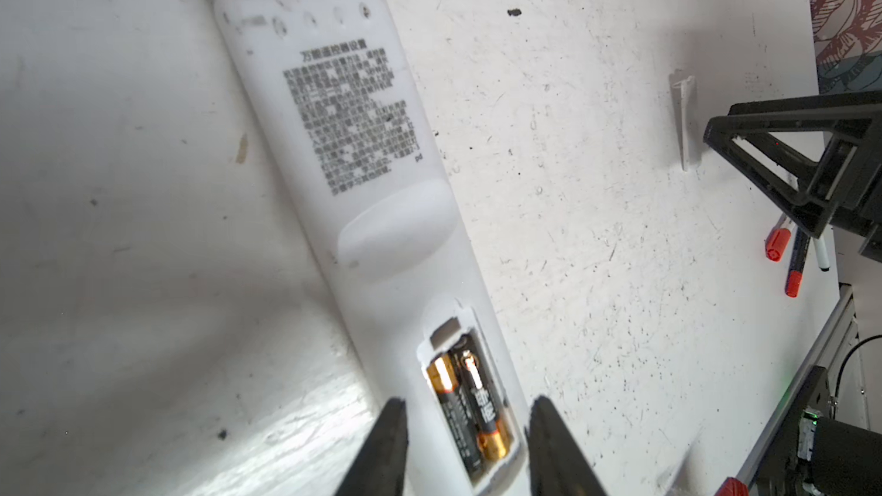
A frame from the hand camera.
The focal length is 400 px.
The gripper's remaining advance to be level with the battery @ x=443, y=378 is 3.0 cm.
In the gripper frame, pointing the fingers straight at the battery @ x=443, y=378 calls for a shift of 0.7 cm left and 2.4 cm down.
